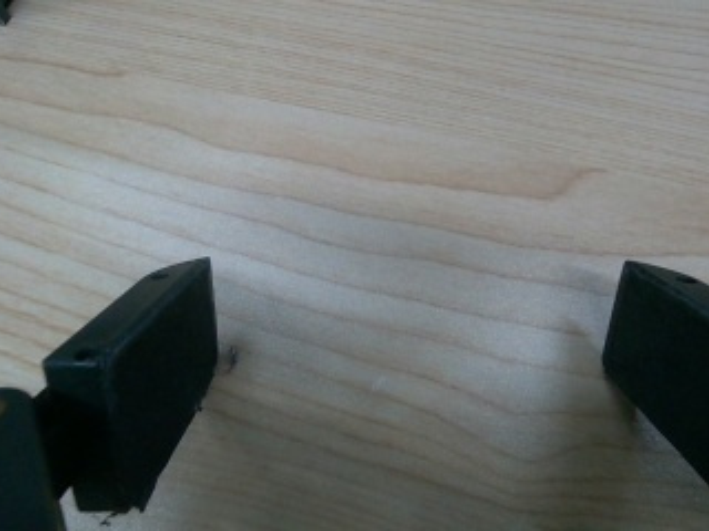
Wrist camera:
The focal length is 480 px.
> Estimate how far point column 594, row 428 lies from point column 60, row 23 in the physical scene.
0.221 m
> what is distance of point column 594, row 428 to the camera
0.125 m
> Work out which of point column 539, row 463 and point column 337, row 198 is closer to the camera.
Point column 539, row 463
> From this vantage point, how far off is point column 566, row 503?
0.121 m
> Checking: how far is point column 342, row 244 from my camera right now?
0.144 m
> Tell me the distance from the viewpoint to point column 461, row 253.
0.141 m
